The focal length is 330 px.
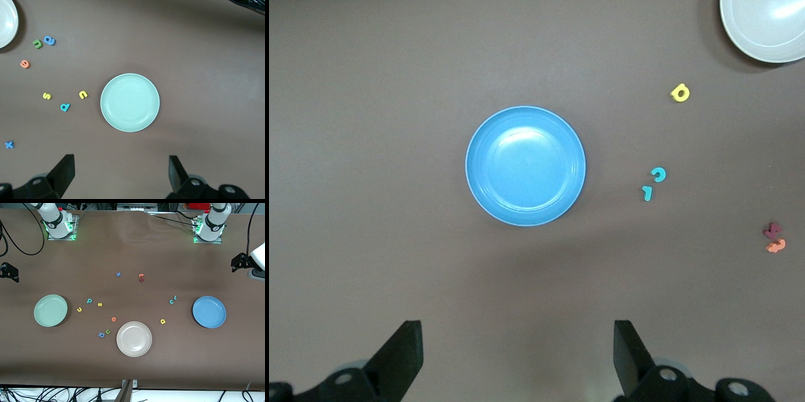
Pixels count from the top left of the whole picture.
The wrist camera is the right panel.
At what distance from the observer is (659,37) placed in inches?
20.14

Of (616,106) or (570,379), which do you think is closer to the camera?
(616,106)

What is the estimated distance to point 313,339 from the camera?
0.631 metres

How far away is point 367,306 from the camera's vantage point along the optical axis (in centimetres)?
61.4

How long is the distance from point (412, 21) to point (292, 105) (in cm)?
24.7

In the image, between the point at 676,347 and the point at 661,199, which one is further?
the point at 676,347

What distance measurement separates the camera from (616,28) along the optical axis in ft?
1.672

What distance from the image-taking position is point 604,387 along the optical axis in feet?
2.107

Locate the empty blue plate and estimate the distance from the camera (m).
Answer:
(525, 165), 0.551 m

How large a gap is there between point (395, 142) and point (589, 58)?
35.2 cm

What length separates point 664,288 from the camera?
597 millimetres

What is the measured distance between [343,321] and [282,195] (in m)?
0.259

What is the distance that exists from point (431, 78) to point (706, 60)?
446mm

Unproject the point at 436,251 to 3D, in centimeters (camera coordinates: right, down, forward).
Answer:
(-18.7, 8.4, 59.0)

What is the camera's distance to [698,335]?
2.022 ft

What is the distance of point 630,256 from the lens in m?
0.586

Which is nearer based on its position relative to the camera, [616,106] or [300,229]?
[616,106]

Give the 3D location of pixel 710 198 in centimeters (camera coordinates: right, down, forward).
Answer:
(29.8, -1.2, 56.3)
